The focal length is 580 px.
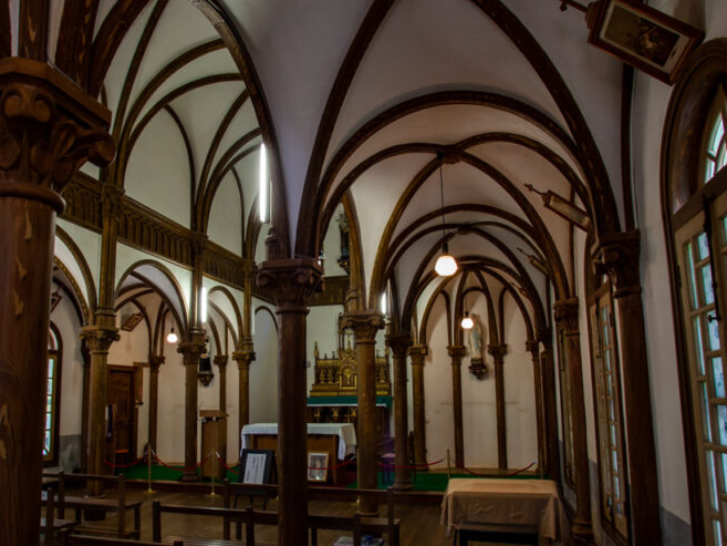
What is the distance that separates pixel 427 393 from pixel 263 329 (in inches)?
233

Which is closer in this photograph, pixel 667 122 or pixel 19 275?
pixel 19 275

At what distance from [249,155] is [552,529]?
11930 mm

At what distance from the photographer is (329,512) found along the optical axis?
1055cm

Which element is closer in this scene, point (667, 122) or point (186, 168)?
point (667, 122)

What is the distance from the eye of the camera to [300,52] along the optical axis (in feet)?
19.4

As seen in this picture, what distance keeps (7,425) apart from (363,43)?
4.82 meters

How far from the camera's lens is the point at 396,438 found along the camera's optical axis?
12521 mm

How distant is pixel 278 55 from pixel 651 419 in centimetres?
481

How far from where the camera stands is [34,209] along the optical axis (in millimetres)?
2652

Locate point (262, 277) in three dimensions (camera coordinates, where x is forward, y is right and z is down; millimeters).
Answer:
(5985, -1068, 51)

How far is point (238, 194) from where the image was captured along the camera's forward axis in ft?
51.8

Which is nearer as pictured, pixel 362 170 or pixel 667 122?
pixel 667 122

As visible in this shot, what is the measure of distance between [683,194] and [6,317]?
419 cm

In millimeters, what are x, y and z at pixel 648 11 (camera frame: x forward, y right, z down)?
(3652, 1669, -1532)

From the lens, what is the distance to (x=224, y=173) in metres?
13.6

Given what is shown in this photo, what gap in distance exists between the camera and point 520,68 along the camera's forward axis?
6133 mm

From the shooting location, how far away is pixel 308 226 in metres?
6.31

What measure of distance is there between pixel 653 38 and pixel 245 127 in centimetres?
1076

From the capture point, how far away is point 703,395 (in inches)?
154

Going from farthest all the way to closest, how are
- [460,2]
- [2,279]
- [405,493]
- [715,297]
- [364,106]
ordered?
[405,493] → [364,106] → [460,2] → [715,297] → [2,279]

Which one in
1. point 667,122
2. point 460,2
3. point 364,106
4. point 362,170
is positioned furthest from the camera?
point 362,170

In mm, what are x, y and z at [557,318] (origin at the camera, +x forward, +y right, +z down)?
(9307, 3019, 732)
